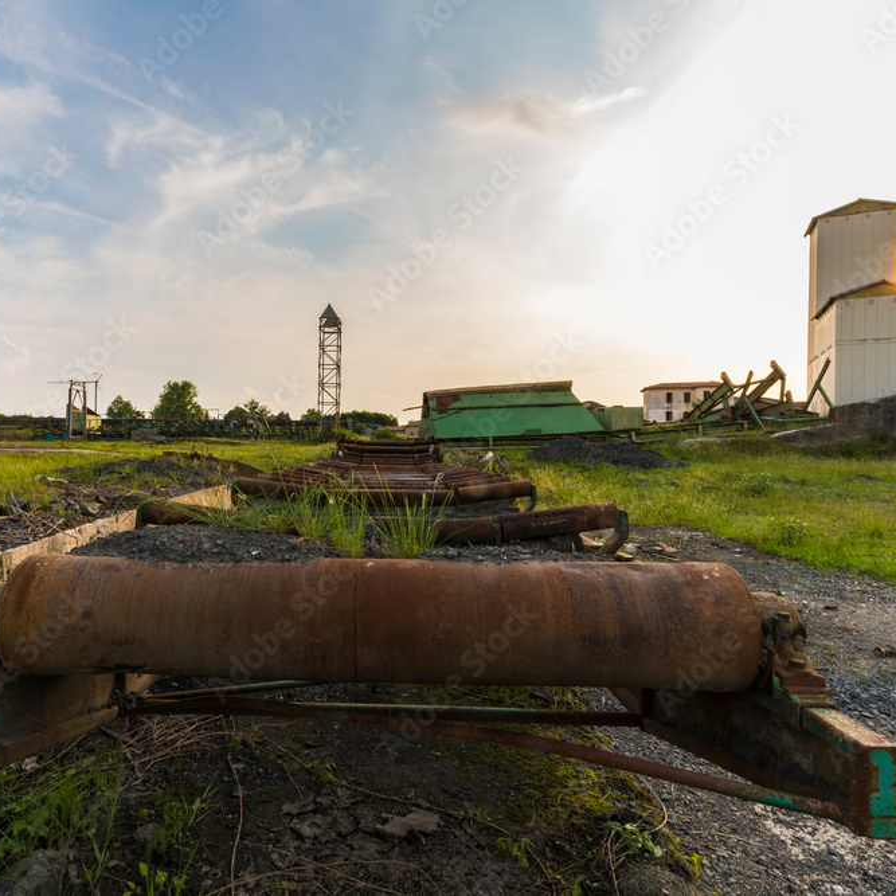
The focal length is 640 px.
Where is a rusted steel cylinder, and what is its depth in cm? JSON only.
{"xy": [387, 621], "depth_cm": 96.0}
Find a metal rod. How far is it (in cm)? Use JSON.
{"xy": [540, 747], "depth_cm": 97.9}
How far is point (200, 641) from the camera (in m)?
0.966
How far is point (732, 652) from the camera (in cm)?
92.3
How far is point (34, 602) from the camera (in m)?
0.962
